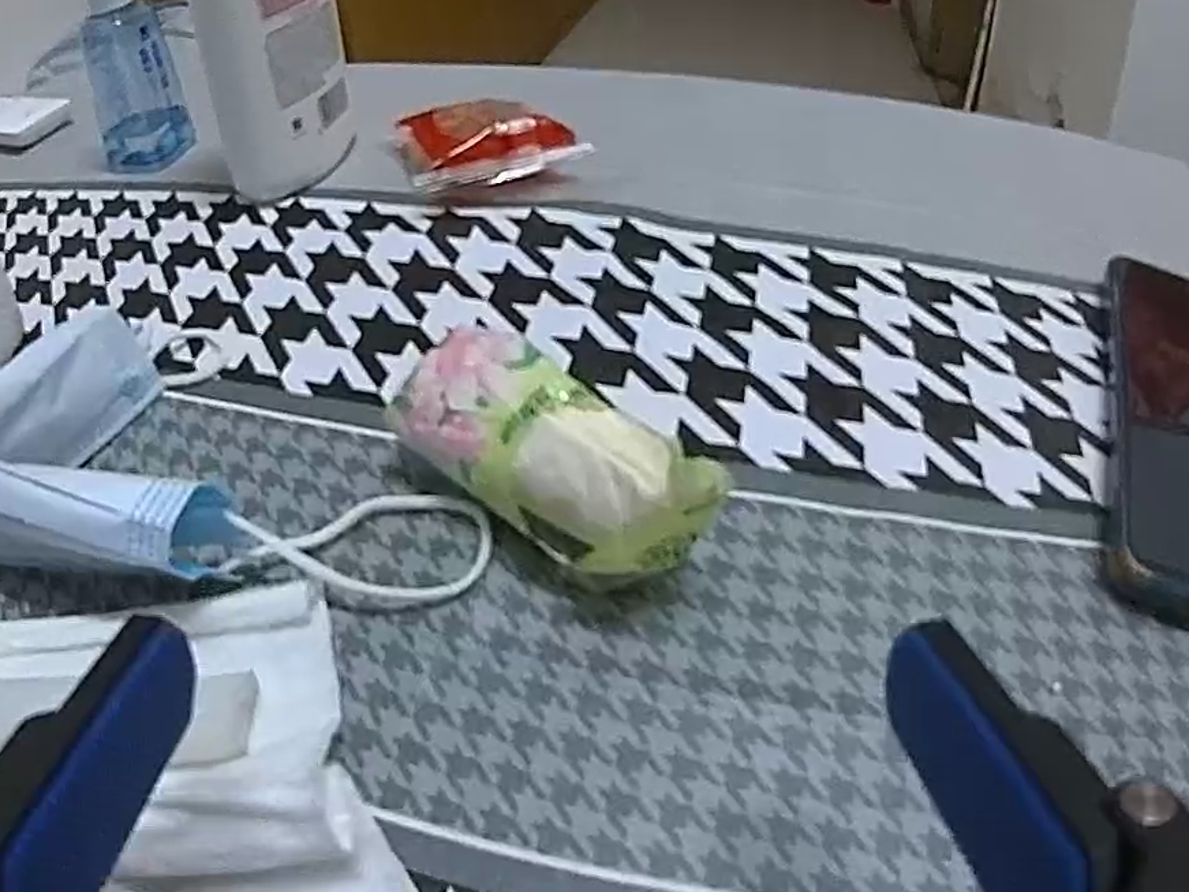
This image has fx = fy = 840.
The distance between the lens and the green packet is 172 millimetres.
From the lens, the blue face mask is about 167 millimetres away.
The estimated distance from the green packet located at column 608, row 499 to the blue face mask located at column 47, row 517 is 128 millimetres.
